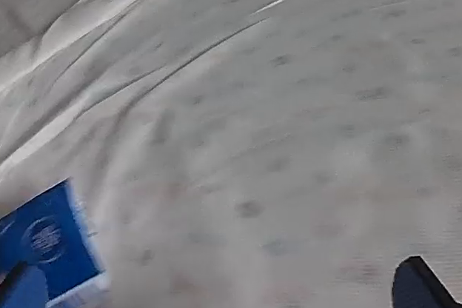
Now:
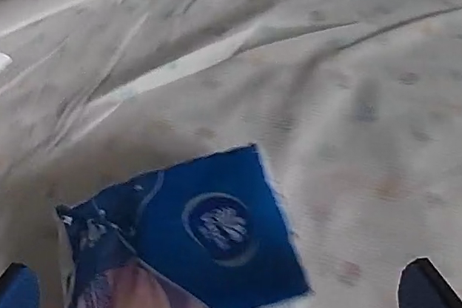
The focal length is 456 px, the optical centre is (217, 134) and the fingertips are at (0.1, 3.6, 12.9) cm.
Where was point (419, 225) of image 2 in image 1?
[197, 211]
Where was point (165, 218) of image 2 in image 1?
[13, 240]
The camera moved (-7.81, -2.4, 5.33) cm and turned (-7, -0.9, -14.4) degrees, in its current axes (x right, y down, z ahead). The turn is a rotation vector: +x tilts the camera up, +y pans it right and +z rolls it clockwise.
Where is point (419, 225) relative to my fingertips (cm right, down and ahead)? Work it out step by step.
Match in image 1: (197, 211)
Lens distortion: too large to triangulate
Depth by eye ~ 13.9 cm
Right of the camera ~ 6.7 cm
Down from the camera ~ 3.0 cm
Offset = (right, down, depth) - fingertips = (6.7, 3.0, 13.9) - (0.1, 3.6, 12.9) = (6.6, -0.6, 1.0) cm
If I closed now, would that point be between the fingertips? no
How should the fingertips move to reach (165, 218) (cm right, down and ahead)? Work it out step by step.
Match in image 1: (13, 240)
Lens distortion: too large to triangulate
Depth by eye ~ 13.6 cm
Right of the camera = (x - centre x) * depth / focal length = (165 - 217) * 13.6 / 456 = -1.6 cm
Down from the camera = (y - centre y) * depth / focal length = (218 - 134) * 13.6 / 456 = 2.5 cm
Offset = (right, down, depth) - fingertips = (-1.6, 2.5, 13.6) - (0.1, 3.6, 12.9) = (-1.7, -1.1, 0.7) cm
If I closed now, would that point be between the fingertips? maybe
